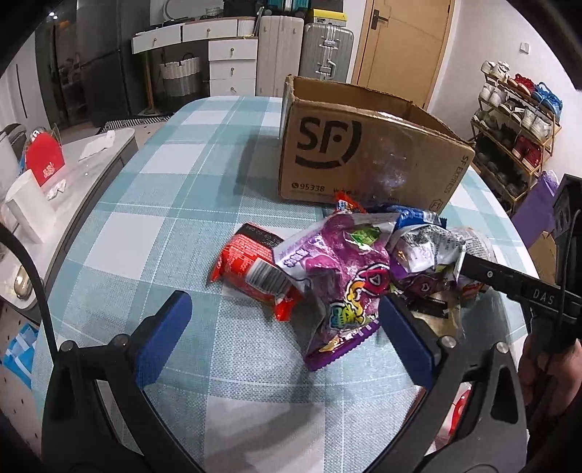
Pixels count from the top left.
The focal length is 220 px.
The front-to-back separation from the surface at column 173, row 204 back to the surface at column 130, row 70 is 1.1 m.
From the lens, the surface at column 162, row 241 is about 0.2 m away.
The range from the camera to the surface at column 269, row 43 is 1.4 m.
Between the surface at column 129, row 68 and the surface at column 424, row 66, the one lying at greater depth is the surface at column 424, row 66.
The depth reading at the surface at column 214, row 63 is 1.5 m.
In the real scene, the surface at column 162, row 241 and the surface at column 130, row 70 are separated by 2.4 m, point to point.
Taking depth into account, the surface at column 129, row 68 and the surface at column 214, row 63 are 0.9 m apart.
